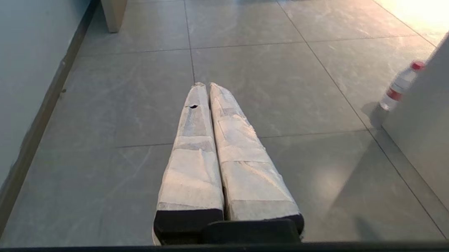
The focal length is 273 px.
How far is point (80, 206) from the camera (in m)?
0.813
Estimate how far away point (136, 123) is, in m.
1.052
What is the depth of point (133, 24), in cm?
163.4
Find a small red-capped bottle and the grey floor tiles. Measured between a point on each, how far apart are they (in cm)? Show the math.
Small red-capped bottle: at (400, 86), depth ~ 96.3 cm
Grey floor tiles: at (271, 78), depth ~ 121.6 cm
Gap in the image plane ~ 38.5 cm
Depth gap = 121.6 - 96.3 = 25.3 cm
Total distance = sqrt(gap in the image plane**2 + depth gap**2) = sqrt(38.5**2 + 25.3**2) = 46.1 cm
